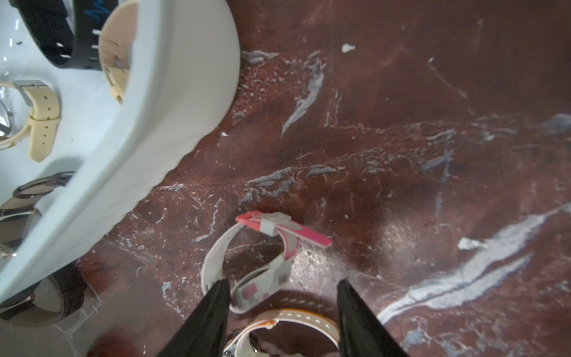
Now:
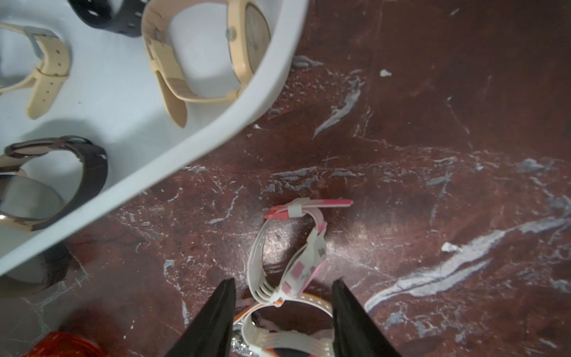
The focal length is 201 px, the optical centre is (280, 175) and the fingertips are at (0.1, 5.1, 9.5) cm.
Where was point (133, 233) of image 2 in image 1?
[132, 258]
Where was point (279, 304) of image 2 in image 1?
[271, 325]
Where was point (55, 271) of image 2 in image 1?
[71, 300]
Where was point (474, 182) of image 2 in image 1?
[485, 157]
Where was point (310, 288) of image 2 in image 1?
[308, 304]
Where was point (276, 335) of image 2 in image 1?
out of view
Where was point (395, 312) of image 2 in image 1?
[413, 329]
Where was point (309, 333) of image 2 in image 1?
[315, 356]
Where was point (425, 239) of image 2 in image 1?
[434, 236]
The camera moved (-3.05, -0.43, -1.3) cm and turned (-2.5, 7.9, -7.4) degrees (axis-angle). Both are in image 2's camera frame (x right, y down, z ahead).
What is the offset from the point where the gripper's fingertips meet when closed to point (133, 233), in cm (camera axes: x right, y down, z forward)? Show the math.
Match in image 1: (132, 258)
Lens distortion: small
With the camera's turn undone = (132, 258) rotated by (2.5, -7.9, 7.4) degrees = (77, 234)
Shift in x = 77 - 133 = -56 px
Pixels from centre = 77 - 280 = -203 px
Depth = (focal length * move right - pixels from centre * move ahead) / shift = (201 * (-3.05) - (-203) * (-1.3)) / (-56) = (-613.05 - 263.9) / (-56) = -876.95 / (-56) = 15.7 cm
Right of the camera ~ -11.5 cm
Down from the camera ~ 4.2 cm
From the fingertips = (right, down, depth) - fingertips = (-11.5, 4.2, 15.7) - (0.1, 5.1, 9.5) = (-11.6, -0.9, 6.2) cm
Would the fingertips close on that exact spot? no
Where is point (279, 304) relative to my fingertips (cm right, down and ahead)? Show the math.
Match in image 1: (271, 325)
Lens distortion: small
With the camera's turn undone = (271, 325) rotated by (2.5, -7.9, 7.4) degrees = (225, 311)
Shift in x = 225 - 279 = -54 px
Pixels from centre = 225 - 280 = -55 px
Depth = (focal length * move right - pixels from centre * move ahead) / shift = (201 * (-3.05) - (-55) * (-1.3)) / (-54) = (-613.05 - 71.5) / (-54) = -684.55 / (-54) = 12.7 cm
Right of the camera ~ 0.0 cm
Down from the camera ~ 7.6 cm
From the fingertips = (right, down, depth) - fingertips = (0.0, 7.6, 12.7) - (0.1, 5.1, 9.5) = (-0.1, 2.5, 3.2) cm
Would the fingertips close on that exact spot? no
